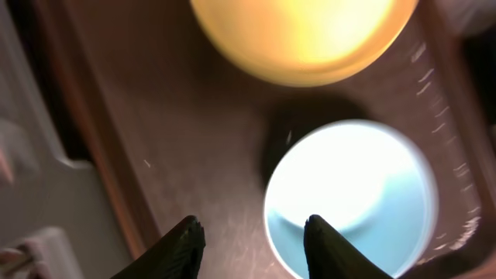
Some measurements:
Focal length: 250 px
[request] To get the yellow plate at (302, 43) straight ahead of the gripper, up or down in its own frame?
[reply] It's up in the gripper's frame.
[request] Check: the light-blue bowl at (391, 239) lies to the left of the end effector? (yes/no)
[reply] no
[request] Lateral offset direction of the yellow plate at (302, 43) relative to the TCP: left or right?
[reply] Right, I think.
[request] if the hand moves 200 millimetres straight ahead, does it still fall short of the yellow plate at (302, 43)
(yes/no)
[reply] no
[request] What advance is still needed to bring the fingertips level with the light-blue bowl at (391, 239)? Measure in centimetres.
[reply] It's 7.2 centimetres.
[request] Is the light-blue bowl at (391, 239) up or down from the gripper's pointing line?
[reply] It's down.
